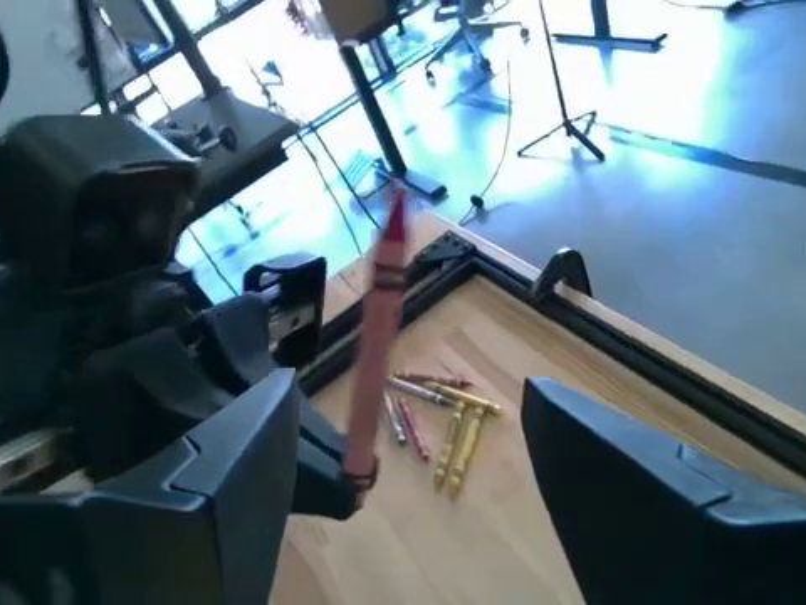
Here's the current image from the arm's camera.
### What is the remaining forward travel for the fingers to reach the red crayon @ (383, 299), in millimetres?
Approx. 28 mm.

